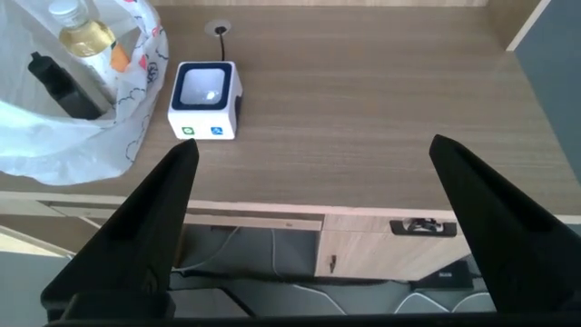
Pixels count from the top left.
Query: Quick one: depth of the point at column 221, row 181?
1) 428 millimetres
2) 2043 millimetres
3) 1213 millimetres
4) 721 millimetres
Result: 1)
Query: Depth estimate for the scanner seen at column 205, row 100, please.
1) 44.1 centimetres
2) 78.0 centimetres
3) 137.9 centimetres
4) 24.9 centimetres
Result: 1)
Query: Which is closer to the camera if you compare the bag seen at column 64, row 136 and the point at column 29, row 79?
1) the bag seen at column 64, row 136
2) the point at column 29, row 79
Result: 1)
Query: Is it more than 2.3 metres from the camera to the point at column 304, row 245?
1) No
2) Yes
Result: 1)
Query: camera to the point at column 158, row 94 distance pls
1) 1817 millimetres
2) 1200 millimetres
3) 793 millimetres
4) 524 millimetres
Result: 4)
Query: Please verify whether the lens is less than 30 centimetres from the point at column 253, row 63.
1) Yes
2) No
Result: 2)
